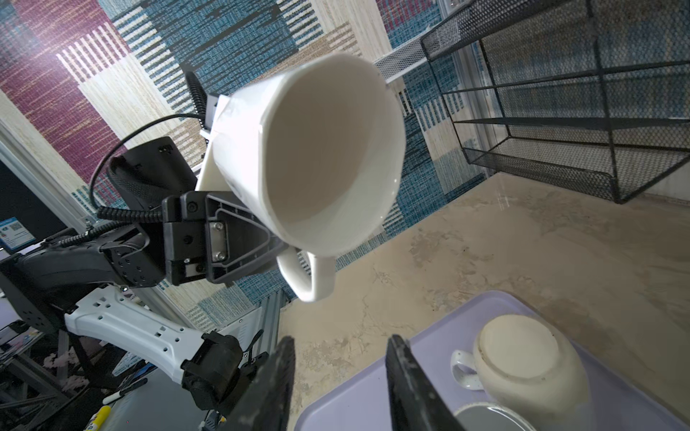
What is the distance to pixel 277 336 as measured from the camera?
0.58 m

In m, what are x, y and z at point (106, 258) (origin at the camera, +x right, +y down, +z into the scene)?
(-0.252, 0.046, 0.261)

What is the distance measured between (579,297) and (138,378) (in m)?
1.07

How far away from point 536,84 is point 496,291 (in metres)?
0.41

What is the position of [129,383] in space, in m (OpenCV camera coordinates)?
(-0.633, 0.480, 0.728)

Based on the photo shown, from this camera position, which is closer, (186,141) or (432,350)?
(432,350)

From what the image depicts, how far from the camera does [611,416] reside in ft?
0.76

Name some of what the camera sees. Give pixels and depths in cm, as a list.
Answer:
- upturned cream mug (523, 355): 22.2 cm

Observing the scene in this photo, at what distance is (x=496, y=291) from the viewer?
376 mm

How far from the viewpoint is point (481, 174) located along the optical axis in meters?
0.74

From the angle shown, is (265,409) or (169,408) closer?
(265,409)

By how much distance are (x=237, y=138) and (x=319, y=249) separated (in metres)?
0.06

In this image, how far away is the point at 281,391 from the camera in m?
0.07

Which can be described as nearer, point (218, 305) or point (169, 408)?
point (169, 408)

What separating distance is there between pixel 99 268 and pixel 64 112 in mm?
509

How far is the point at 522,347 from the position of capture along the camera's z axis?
22.7cm

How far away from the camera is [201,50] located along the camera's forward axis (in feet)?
1.79

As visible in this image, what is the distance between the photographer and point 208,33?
53.9 cm
